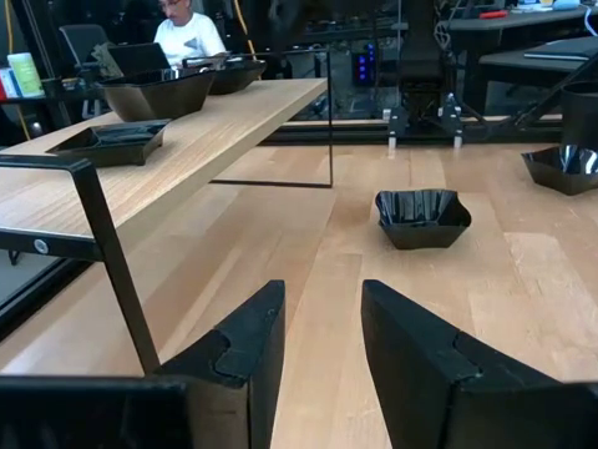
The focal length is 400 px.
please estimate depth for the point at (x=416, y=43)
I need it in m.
roughly 0.62 meters

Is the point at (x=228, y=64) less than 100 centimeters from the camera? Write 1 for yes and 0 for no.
1

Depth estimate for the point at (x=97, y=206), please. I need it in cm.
roughly 16 centimeters

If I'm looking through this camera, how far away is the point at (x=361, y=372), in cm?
roughly 27 centimeters

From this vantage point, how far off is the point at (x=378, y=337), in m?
roughly 0.09 meters

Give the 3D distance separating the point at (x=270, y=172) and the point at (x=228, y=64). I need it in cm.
roughly 23 centimeters

